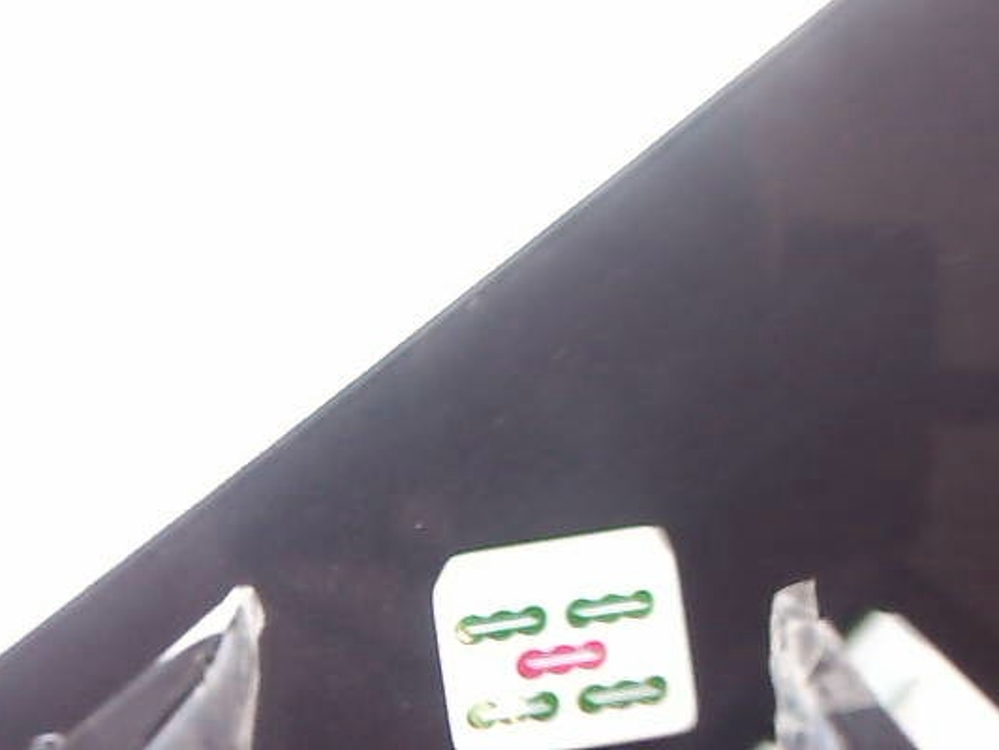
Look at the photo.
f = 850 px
distance from fingertips to the face-up tile @ (566, 662): 7 cm.
